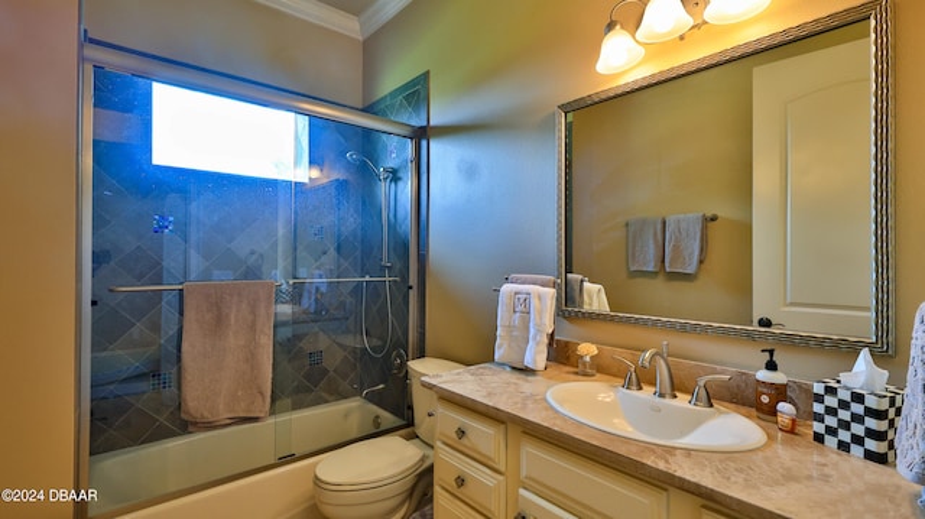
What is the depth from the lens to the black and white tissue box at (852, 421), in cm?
83.0
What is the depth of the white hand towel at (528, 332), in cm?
151.8
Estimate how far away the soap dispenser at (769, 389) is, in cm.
101.5
